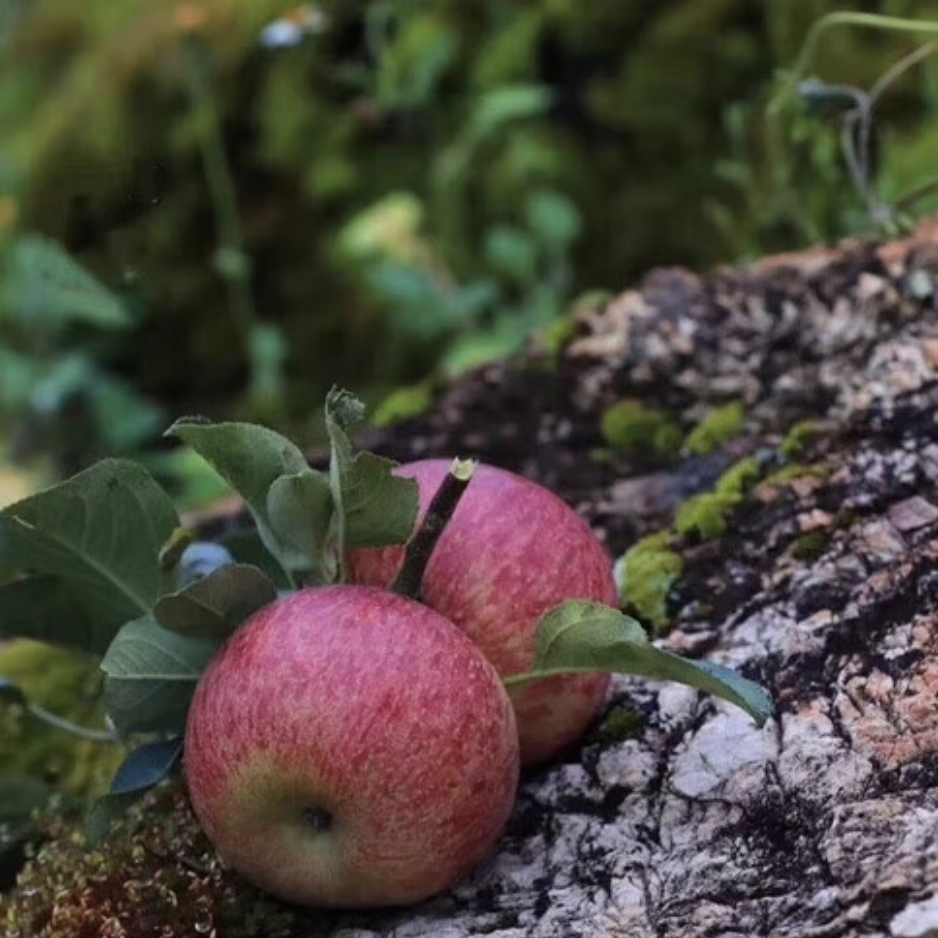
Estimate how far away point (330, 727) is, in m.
0.84
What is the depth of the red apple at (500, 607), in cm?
87.1
